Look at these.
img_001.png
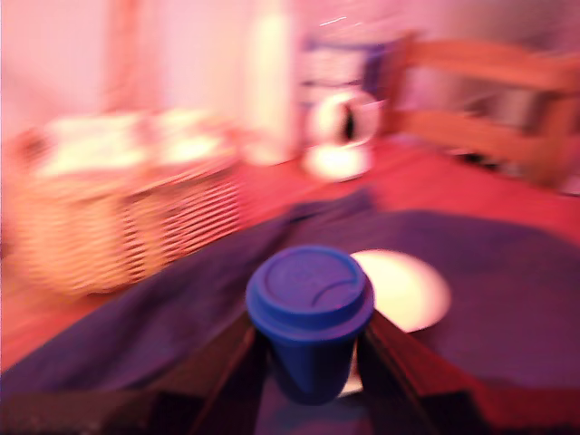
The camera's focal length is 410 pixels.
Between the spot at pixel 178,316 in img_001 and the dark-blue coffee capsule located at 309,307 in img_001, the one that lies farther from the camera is the spot at pixel 178,316 in img_001.
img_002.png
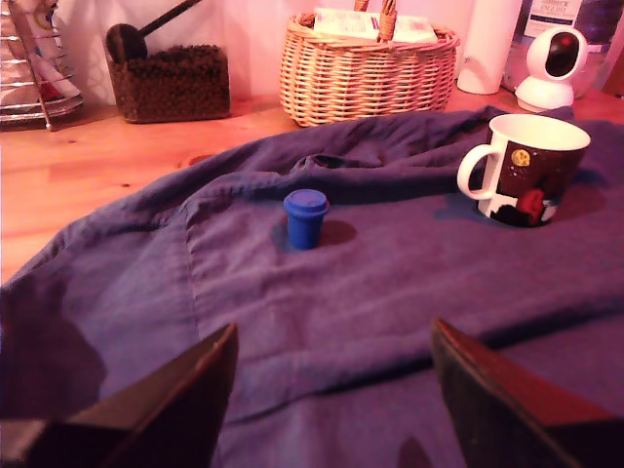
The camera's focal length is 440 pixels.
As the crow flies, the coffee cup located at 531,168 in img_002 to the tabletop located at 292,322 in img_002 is 240mm.
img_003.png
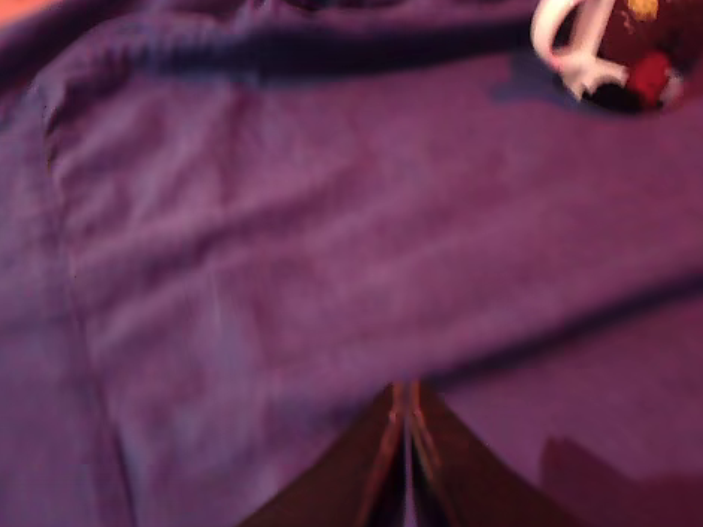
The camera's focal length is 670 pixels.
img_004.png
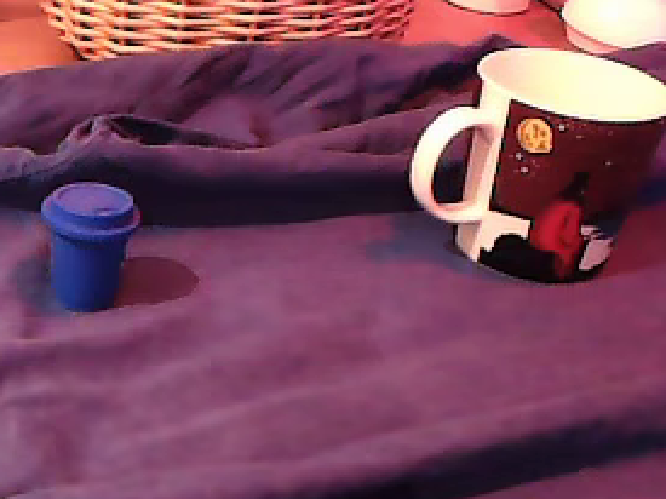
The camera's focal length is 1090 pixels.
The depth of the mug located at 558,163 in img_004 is 401mm.
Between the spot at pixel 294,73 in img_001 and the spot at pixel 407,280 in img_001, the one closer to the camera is the spot at pixel 407,280 in img_001.
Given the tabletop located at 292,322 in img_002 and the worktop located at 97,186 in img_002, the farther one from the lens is the worktop.
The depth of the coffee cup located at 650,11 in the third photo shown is 319mm.
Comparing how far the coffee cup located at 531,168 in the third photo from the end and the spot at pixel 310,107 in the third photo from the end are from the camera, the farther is the spot at pixel 310,107 in the third photo from the end.
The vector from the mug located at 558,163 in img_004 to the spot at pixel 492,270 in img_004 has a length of 49mm.
